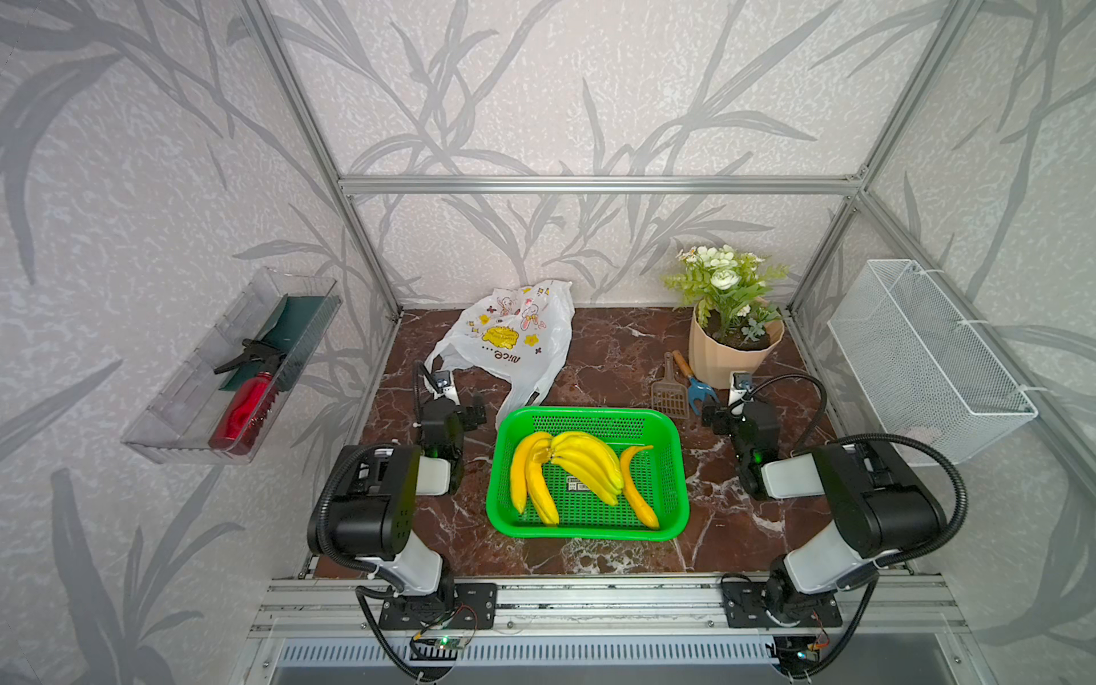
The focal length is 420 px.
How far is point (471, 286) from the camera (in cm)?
121.7
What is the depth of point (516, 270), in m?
1.182
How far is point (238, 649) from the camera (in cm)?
71.3
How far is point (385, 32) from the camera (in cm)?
75.4
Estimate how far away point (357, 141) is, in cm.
89.8
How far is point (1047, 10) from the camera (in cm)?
60.8
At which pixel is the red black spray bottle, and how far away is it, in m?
(238, 426), 0.570 m
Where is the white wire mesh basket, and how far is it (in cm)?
(945, 405), 62.6 cm
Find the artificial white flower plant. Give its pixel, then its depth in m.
(726, 285), 0.860 m
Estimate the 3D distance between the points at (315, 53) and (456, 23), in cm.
27.0
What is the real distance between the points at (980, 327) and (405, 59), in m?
1.106
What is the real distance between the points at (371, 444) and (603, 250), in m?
0.744
